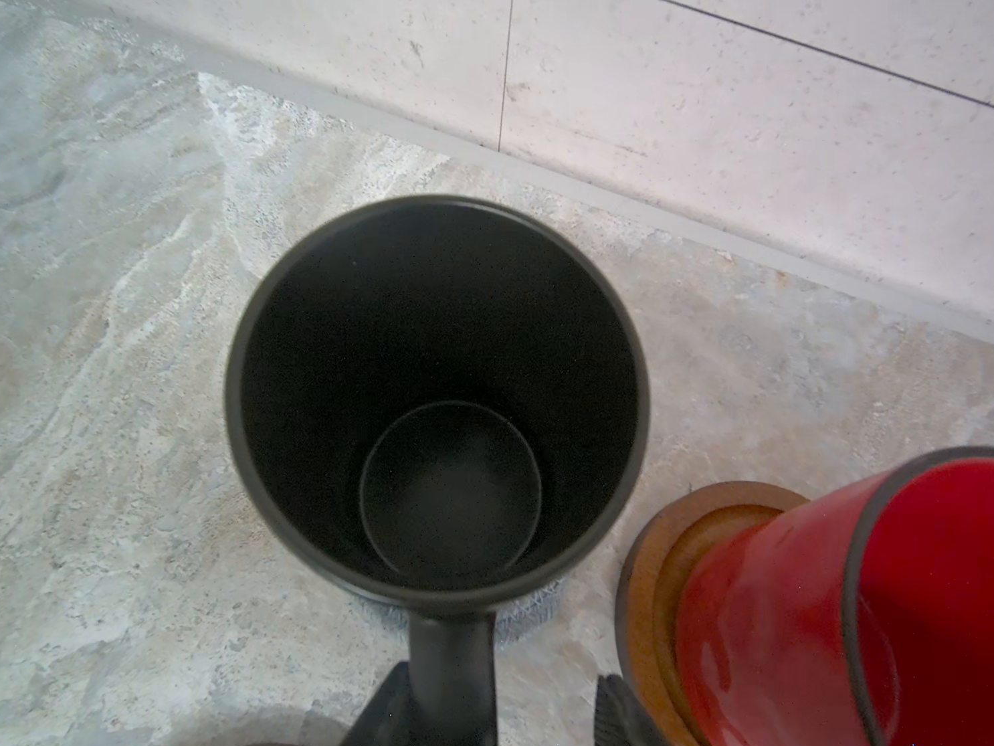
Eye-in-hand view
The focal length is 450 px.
fingertips—the brown disc at [717, 511] distance? (Unit: inches) A rough figure will do. Answer in JSON.
=> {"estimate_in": 5}
Side offset from my fingertips to the red mug? (Unit: inches) A rough figure will do. Answer in JSON. Positive means left.
=> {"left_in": -6}
